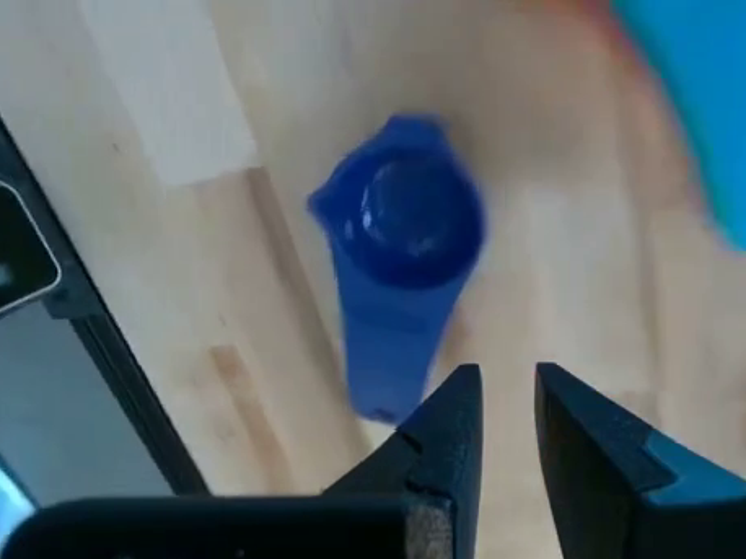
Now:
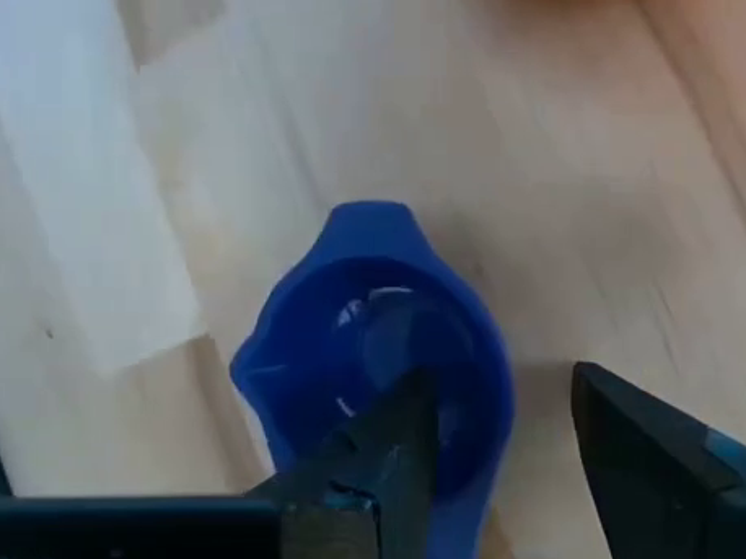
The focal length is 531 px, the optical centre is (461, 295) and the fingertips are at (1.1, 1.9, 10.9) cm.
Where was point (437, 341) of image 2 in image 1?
[436, 196]
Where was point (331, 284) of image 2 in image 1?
[380, 158]
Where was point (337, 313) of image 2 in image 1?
[377, 171]
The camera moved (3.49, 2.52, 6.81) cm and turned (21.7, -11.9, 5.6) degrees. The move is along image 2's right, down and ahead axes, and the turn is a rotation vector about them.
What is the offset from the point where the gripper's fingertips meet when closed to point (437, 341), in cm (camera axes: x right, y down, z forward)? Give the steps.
Match in image 1: (436, 196)
Lens distortion: small
With the camera's turn undone = (436, 196) rotated by (-21.7, 11.9, -5.6) degrees = (549, 397)
Disparity in x = 549 - 437 = 112 px
Pixels from centre = 549 - 461 = 88 px
Depth = (focal length * move right - pixels from centre * move ahead) / disparity = (531 * 3.49 - 88 * 6.81) / 112 = (1853.19 - 599.28) / 112 = 1253.91 / 112 = 11.2 cm
Right of the camera = (x - centre x) * depth / focal length = (437 - 461) * 11.2 / 531 = -0.5 cm
Down from the camera = (y - centre y) * depth / focal length = (341 - 295) * 11.2 / 531 = 1.0 cm
From the fingertips = (right, down, depth) - fingertips = (-0.5, 1.0, 11.2) - (1.1, 1.9, 10.9) = (-1.6, -0.9, 0.3) cm
If I closed now, would that point be between the fingertips? maybe
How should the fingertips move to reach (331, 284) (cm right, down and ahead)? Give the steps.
Match in image 1: (380, 158)
Lens distortion: small
With the camera's turn undone = (380, 158) rotated by (-21.7, 11.9, -5.6) degrees = (490, 366)
Disparity in x = 490 - 331 = 159 px
Pixels from centre = 490 - 461 = 29 px
Depth = (focal length * move right - pixels from centre * move ahead) / disparity = (531 * 3.49 - 29 * 6.81) / 159 = (1853.19 - 197.49) / 159 = 1655.7 / 159 = 10.4 cm
Right of the camera = (x - centre x) * depth / focal length = (331 - 461) * 10.4 / 531 = -2.5 cm
Down from the camera = (y - centre y) * depth / focal length = (284 - 295) * 10.4 / 531 = -0.2 cm
From the fingertips = (right, down, depth) - fingertips = (-2.5, -0.2, 10.4) - (1.1, 1.9, 10.9) = (-3.6, -2.1, -0.5) cm
If I closed now, would that point be between the fingertips? no
